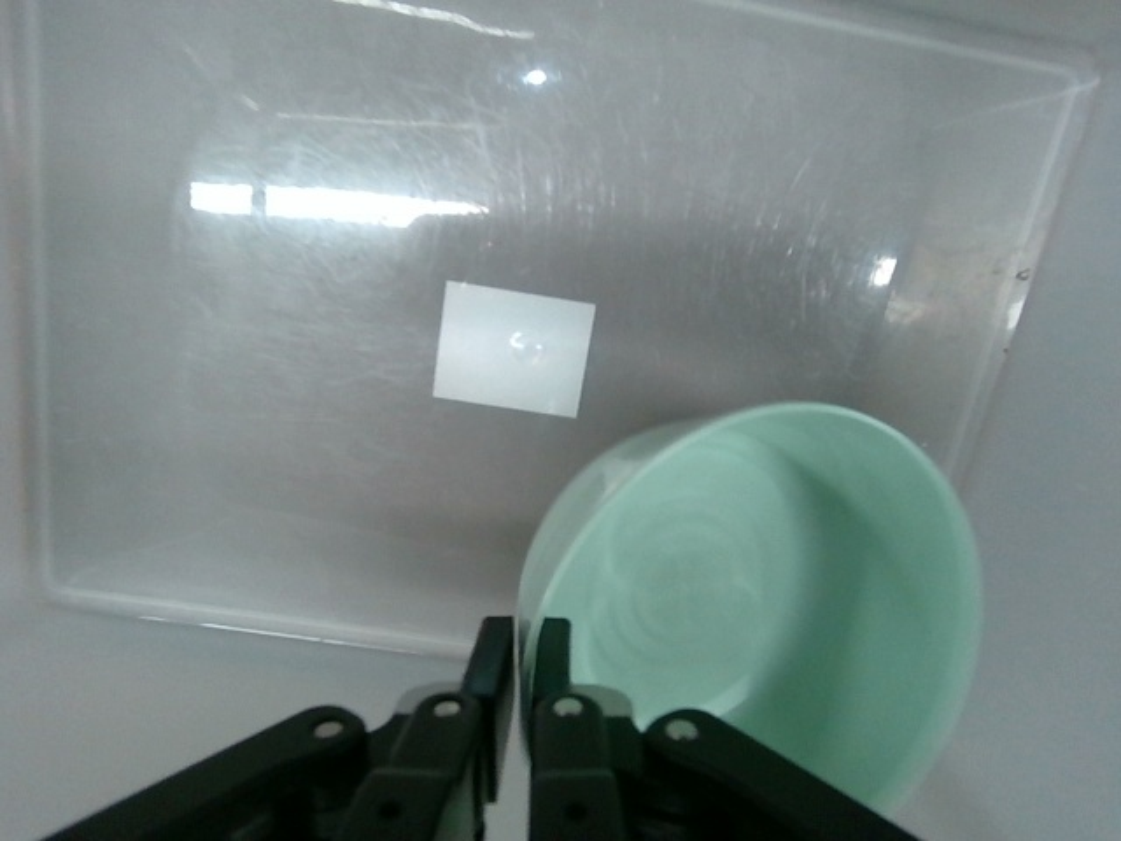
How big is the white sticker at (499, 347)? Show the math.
Physical span ≈ 4.5 cm
Opposite edges: (441, 338), (586, 361)
Span in pixels = sqrt((586 - 441)^2 + (361 - 338)^2) = 147 px
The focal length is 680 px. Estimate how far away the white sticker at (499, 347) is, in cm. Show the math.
Distance from the camera = focal length * physical span / span in pixels = 680 * 4.5 / 147 = 20.8 cm
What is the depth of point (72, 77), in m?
0.184
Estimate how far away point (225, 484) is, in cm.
21.6
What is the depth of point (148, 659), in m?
0.215
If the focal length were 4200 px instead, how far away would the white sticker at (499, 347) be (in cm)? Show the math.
Distance from the camera = focal length * physical span / span in pixels = 4200 * 4.5 / 147 = 128.6 cm
